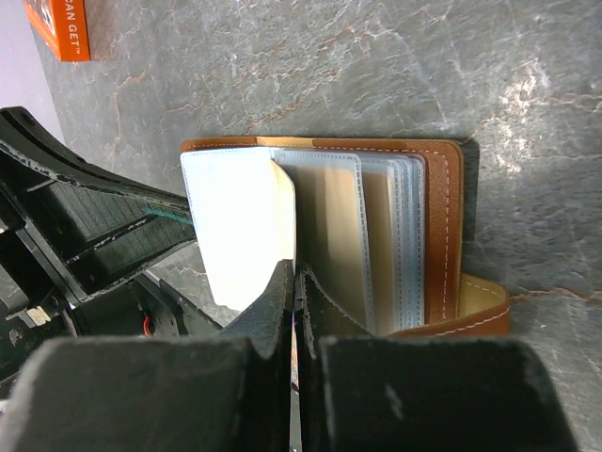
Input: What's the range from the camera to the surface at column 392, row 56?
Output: 11.3 cm
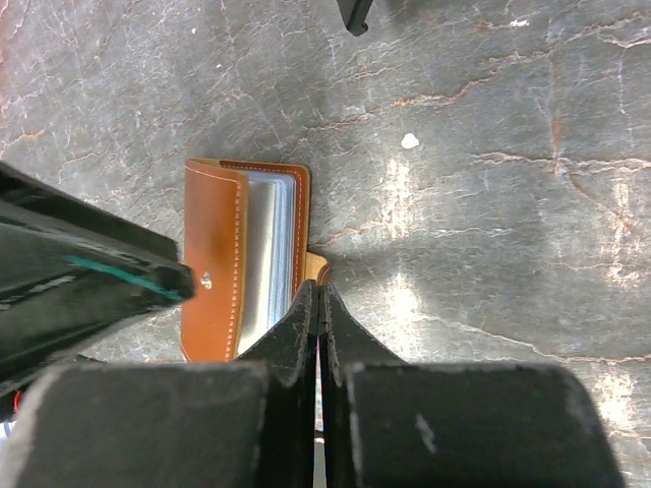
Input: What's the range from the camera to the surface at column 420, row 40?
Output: 15.8 cm
